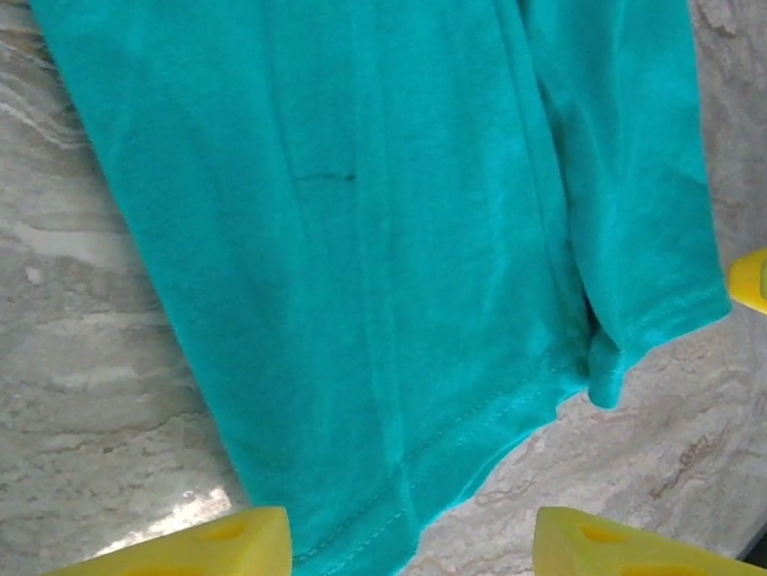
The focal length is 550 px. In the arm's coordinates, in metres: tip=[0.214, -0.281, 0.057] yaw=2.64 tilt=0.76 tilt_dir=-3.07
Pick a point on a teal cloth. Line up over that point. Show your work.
Teal cloth: pixel (420, 218)
Going straight down, the gripper lands at: (313, 483)
Gap right in the image: about 0.030 m
Gap up in the image: about 0.061 m
Image right, in the arm's axes = (cos(yaw), sin(yaw)) = (cos(2.64), sin(2.64)) = (-0.877, 0.481)
Image up, in the arm's axes = (-sin(yaw), cos(yaw)) = (-0.481, -0.877)
Move = gap right * image right + gap up * image up = 0.030 * (-0.877, 0.481) + 0.061 * (-0.481, -0.877) = (-0.056, -0.039) m
Target = tip + move = (0.214, -0.281) + (-0.056, -0.039) = (0.158, -0.320) m
Distance to move = sqrt((-0.056)^2 + (-0.039)^2) = 0.068 m
Lined up before the move (within 0.02 m)? 0.068 >= 0.02, so no
